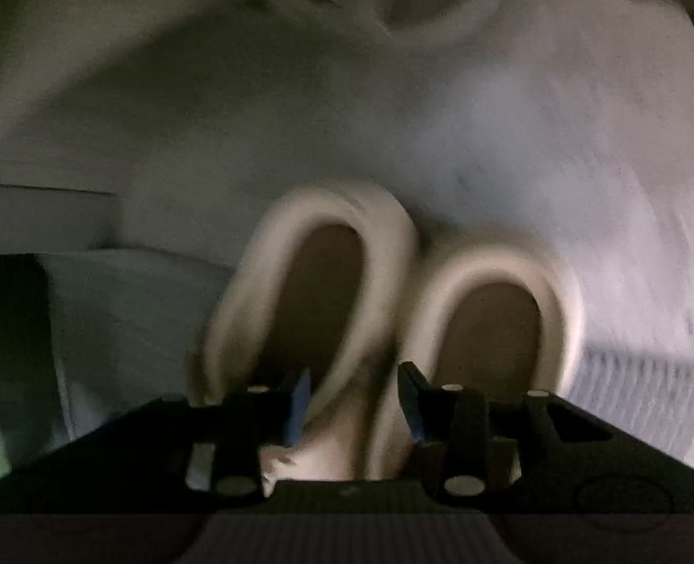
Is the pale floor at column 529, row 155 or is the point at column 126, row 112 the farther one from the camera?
point at column 126, row 112
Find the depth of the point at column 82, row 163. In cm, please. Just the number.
32.2
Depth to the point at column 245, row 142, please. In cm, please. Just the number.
27.6
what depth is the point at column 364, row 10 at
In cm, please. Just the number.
21.3
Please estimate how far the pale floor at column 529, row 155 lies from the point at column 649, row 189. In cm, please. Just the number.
7.9
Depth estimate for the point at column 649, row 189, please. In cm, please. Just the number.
17.3
